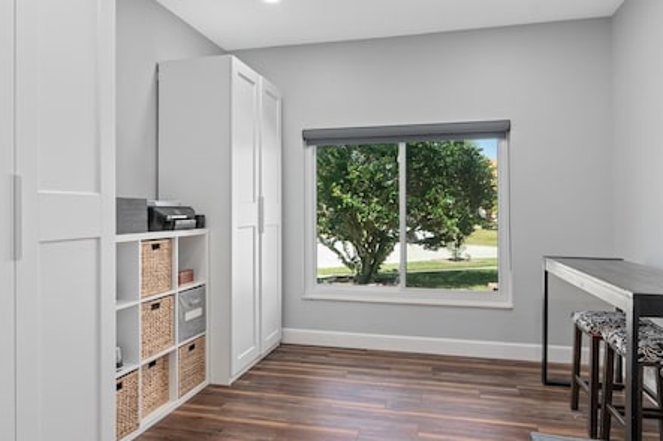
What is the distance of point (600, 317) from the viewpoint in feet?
8.23

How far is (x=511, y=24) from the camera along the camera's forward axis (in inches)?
141

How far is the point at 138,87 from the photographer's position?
305 cm

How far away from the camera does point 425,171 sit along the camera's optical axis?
12.9 ft

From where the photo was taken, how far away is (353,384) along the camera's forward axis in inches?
124

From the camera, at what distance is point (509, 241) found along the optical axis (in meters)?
3.70

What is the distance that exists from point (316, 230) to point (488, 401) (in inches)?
75.5

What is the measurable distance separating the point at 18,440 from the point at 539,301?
127 inches

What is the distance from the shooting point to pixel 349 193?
4.10 m

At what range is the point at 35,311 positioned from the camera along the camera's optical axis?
5.48 feet

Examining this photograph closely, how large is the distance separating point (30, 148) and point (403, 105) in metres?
2.79

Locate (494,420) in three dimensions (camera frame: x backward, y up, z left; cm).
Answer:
(-263, -107, -87)

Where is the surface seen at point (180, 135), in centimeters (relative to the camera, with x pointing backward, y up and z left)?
(-322, 56, 99)

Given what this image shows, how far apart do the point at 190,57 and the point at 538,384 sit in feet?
10.9

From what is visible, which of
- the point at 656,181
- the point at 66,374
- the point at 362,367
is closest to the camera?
the point at 66,374

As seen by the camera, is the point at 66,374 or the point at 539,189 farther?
the point at 539,189

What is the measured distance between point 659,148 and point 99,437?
3.16 metres

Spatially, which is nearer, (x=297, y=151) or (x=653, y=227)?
(x=653, y=227)

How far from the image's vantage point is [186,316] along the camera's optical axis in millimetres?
2955

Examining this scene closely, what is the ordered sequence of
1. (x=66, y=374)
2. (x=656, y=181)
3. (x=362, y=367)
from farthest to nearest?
(x=362, y=367)
(x=656, y=181)
(x=66, y=374)

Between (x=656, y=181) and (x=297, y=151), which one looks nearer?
(x=656, y=181)

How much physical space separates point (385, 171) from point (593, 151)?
154 cm

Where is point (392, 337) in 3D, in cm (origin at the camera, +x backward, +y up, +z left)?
(-389, -92, -49)
